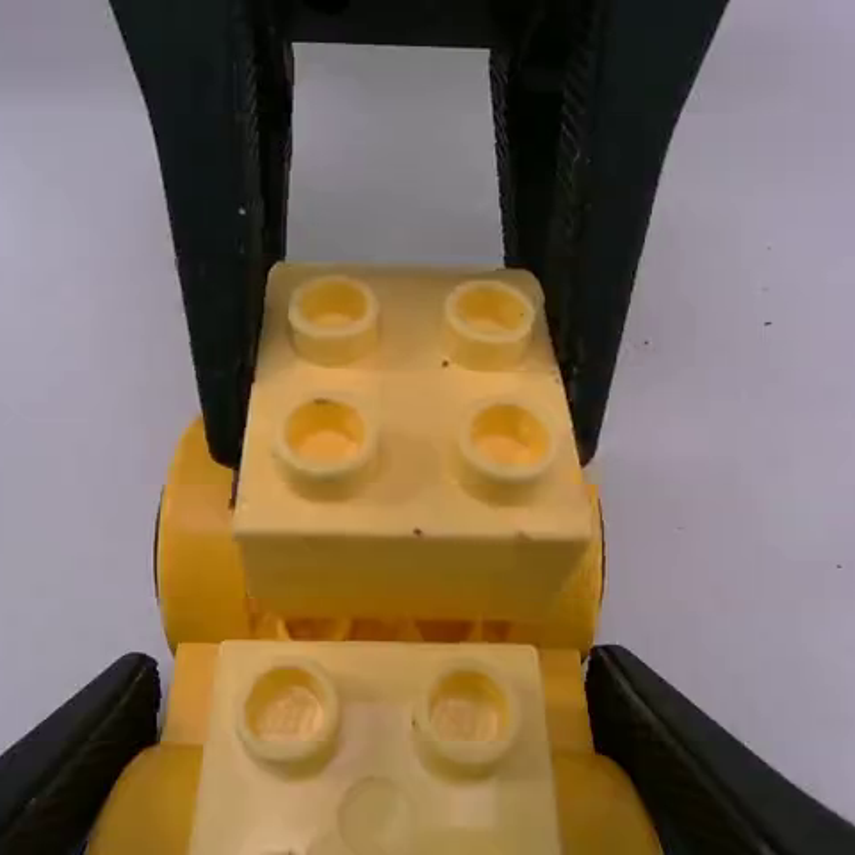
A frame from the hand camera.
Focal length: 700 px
Compared with the fingertips, the yellow block at [412, 485] sits off to the side by 0.1 in to the right.
From the lens, the yellow block at [412, 485] is about 2.5 in away.
